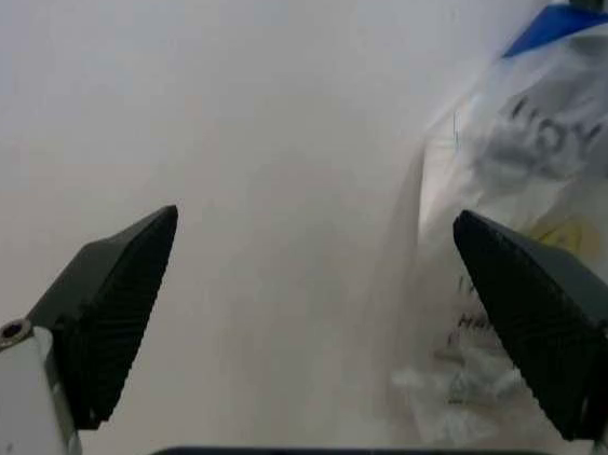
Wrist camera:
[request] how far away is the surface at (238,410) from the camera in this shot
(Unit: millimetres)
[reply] 474 millimeters
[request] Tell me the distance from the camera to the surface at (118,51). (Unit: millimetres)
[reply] 364 millimeters
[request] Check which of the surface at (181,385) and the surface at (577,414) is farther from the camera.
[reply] The surface at (181,385)
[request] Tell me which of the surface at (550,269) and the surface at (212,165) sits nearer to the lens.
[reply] The surface at (550,269)
